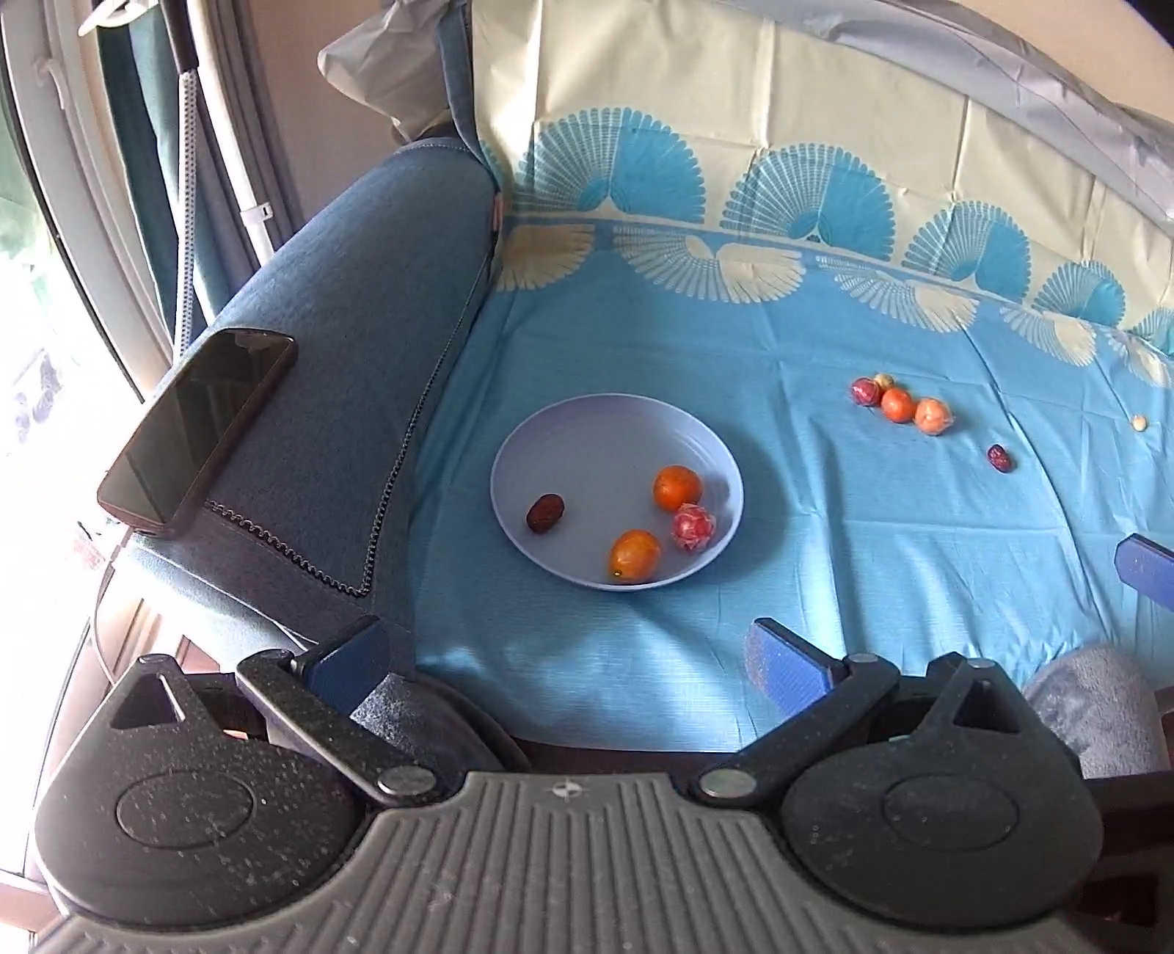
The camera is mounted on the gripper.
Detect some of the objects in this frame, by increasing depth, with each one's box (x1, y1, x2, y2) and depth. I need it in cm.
black smartphone: [98, 329, 296, 536], 26.1 cm
blue sofa armrest: [139, 139, 495, 674], 29.0 cm
small orange fruit: [609, 529, 661, 583], 36.7 cm
pink wrapped candy: [671, 503, 716, 552], 38.6 cm
dried red date: [526, 494, 564, 534], 40.6 cm
small orange fruit: [652, 465, 704, 513], 40.8 cm
dried red date: [987, 444, 1015, 473], 44.0 cm
light purple plate: [490, 394, 743, 591], 45.7 cm
small orange fruit: [914, 398, 954, 436], 45.9 cm
small orange fruit: [880, 387, 916, 423], 48.1 cm
pink wrapped candy: [850, 377, 885, 407], 49.6 cm

